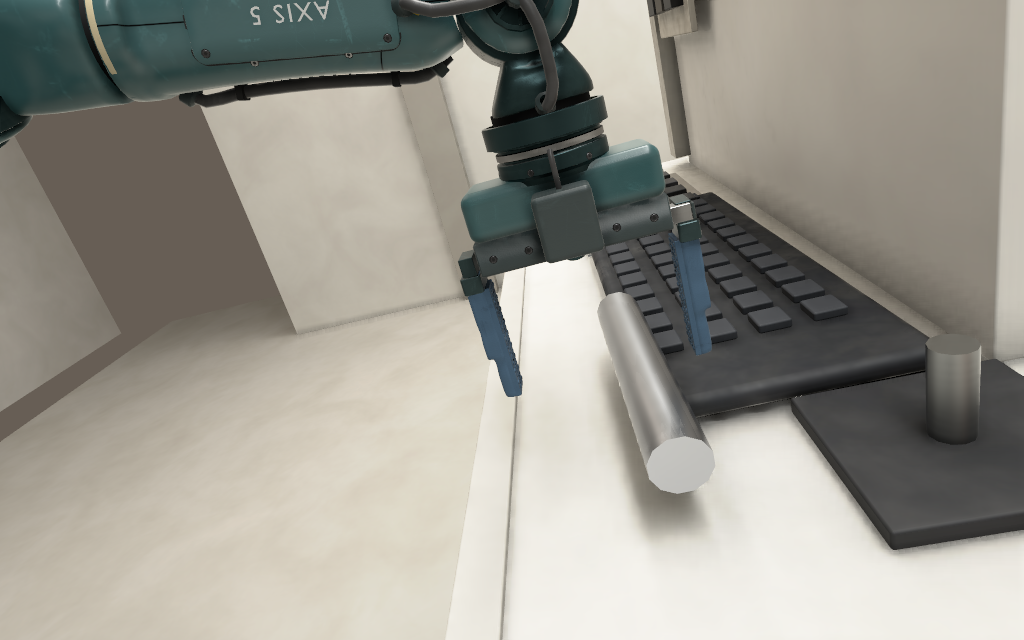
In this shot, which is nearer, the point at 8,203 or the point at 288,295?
the point at 288,295

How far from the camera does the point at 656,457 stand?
32.0cm

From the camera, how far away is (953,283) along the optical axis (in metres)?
0.434

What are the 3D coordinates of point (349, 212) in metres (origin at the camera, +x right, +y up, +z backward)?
(-0.842, 0.557, -3.187)

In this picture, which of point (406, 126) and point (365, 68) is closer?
point (365, 68)

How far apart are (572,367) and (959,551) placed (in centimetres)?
31.8

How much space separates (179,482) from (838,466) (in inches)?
94.07

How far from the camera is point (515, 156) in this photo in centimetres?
32.6

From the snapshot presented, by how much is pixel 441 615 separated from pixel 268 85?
1280mm

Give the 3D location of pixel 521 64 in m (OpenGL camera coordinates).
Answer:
(0.005, 0.129, -0.310)

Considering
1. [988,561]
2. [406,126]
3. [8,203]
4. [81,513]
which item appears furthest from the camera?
[8,203]

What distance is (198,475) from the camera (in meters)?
2.237

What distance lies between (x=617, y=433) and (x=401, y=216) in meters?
2.880

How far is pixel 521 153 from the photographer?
12.74 inches

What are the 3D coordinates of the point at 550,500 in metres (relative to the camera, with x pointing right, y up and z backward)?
(0.025, -0.117, -0.398)

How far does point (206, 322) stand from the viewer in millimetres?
4261

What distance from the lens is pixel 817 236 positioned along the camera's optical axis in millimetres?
661

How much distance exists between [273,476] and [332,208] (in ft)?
5.118

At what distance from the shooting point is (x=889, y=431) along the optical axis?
359 millimetres

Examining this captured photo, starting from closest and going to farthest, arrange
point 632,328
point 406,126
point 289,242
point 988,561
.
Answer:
point 988,561, point 632,328, point 406,126, point 289,242

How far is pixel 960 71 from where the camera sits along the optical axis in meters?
0.378

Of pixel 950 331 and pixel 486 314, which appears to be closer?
pixel 486 314

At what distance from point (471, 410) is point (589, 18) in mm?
1870
